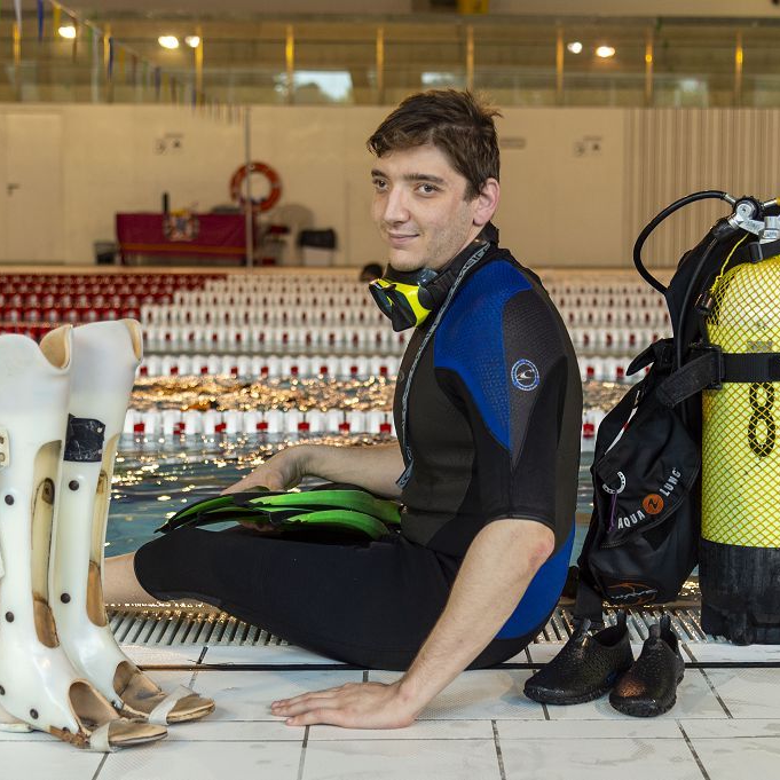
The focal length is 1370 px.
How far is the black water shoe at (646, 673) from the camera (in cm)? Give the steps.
Edge pixels: (669, 616), (613, 708)
Physical size parallel to the image plane ~ 20.6 cm
Size in the image = sqrt((669 - 613)**2 + (708 - 616)**2) = 108 px
Depth = focal length * physical size / size in the image = 1370 * 20.6 / 108 = 261.3 cm
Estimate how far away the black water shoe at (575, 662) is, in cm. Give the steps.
Edge pixels: (624, 613), (544, 705)
Physical size parallel to the image plane ~ 23.9 cm
Size in the image = sqrt((624 - 544)**2 + (705 - 613)**2) = 122 px
Depth = focal length * physical size / size in the image = 1370 * 23.9 / 122 = 268.4 cm
